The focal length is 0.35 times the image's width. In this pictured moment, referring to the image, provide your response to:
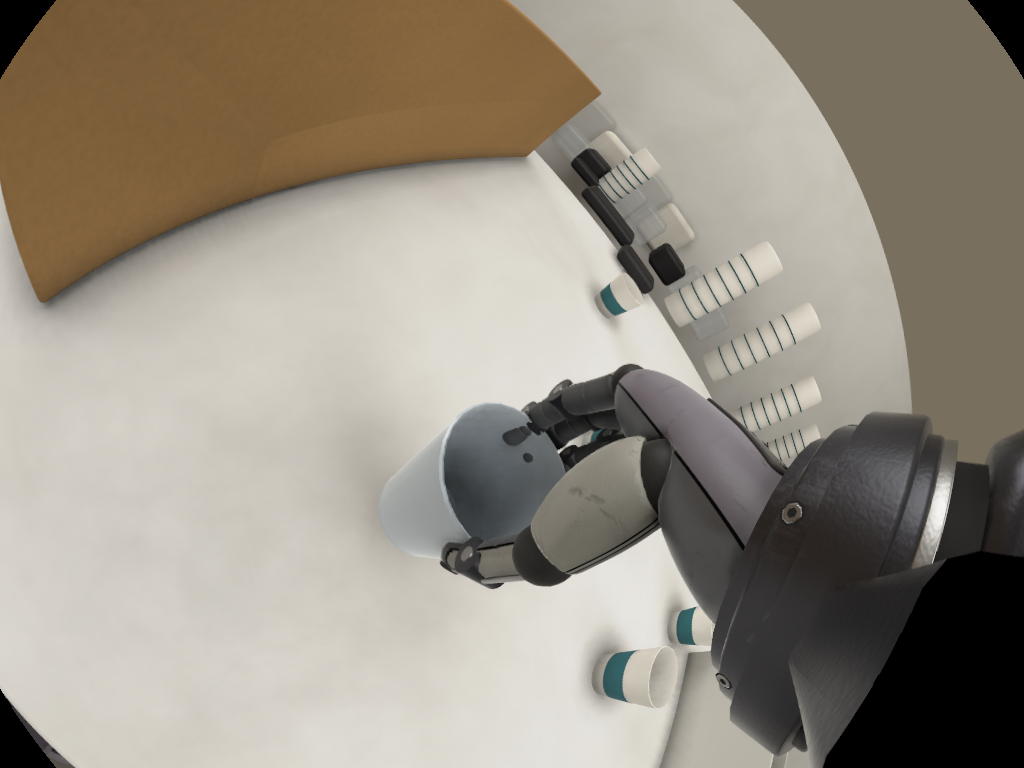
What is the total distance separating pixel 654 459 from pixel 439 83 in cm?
41.0

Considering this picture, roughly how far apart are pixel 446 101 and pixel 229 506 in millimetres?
449

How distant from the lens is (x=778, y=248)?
44.44 inches

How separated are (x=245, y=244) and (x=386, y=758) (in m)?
0.41

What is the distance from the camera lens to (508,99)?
1.369 ft

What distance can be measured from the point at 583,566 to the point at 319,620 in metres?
0.20

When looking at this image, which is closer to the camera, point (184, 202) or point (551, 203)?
point (184, 202)

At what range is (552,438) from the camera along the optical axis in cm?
17.3

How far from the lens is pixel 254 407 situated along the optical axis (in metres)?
0.20

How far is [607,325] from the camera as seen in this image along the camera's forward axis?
2.152 feet

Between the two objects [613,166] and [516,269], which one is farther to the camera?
[613,166]

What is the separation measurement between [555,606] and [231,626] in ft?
0.92

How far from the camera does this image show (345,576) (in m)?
0.20

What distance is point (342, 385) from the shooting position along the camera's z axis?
0.25 meters

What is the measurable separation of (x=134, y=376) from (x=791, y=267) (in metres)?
1.81

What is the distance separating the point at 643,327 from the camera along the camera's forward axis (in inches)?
32.26

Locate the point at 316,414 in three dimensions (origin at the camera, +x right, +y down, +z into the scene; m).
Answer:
(-0.139, 0.022, 0.229)

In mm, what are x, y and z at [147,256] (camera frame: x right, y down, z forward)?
(-274, -96, 157)

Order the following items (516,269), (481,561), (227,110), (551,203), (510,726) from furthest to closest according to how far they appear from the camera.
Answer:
(551,203)
(516,269)
(510,726)
(227,110)
(481,561)

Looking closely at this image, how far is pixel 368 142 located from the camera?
11.95 inches

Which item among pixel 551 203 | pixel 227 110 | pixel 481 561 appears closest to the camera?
pixel 481 561

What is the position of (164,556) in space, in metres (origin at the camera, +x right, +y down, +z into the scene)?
(-0.198, 0.098, 0.118)
